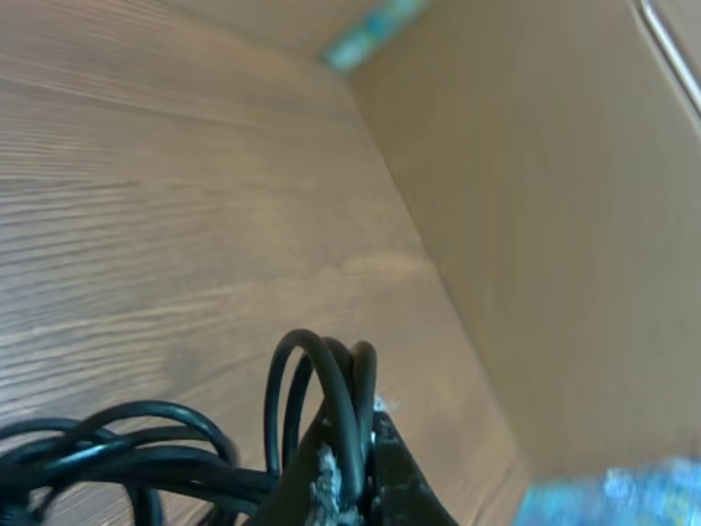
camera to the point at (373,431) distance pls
Around 8.2 cm
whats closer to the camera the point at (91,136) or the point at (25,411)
The point at (25,411)
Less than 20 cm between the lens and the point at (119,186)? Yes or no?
No
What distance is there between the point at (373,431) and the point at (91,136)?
Around 45.1 cm
